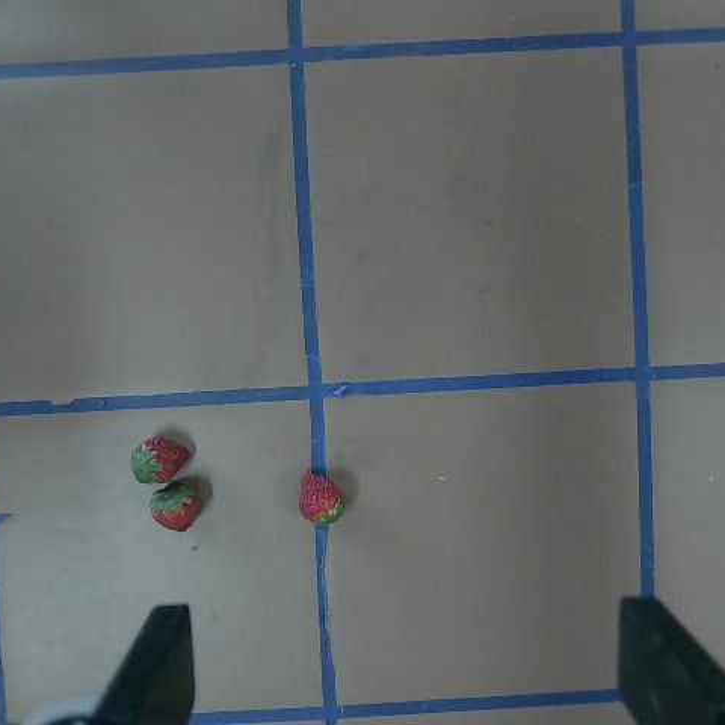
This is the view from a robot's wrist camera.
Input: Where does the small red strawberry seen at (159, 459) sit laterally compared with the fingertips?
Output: left by 144 mm
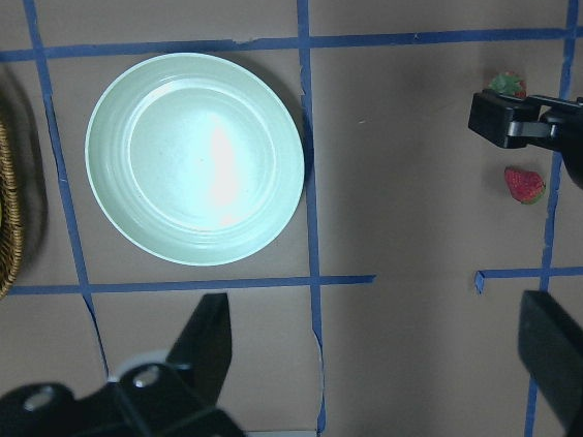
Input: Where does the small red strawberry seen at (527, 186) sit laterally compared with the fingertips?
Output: right by 157 mm
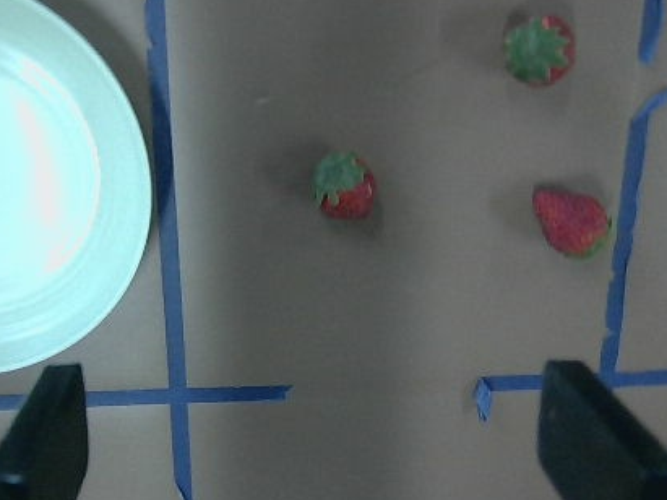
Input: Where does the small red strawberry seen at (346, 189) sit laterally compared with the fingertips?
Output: right by 27 mm
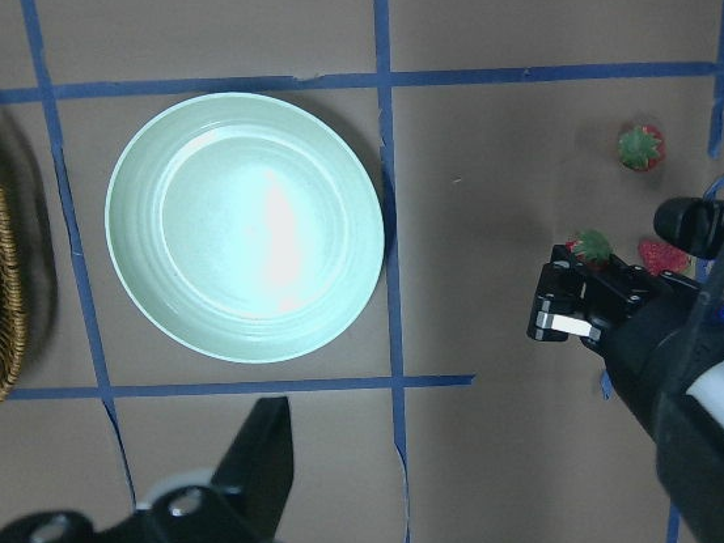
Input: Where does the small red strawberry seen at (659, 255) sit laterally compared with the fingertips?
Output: right by 151 mm
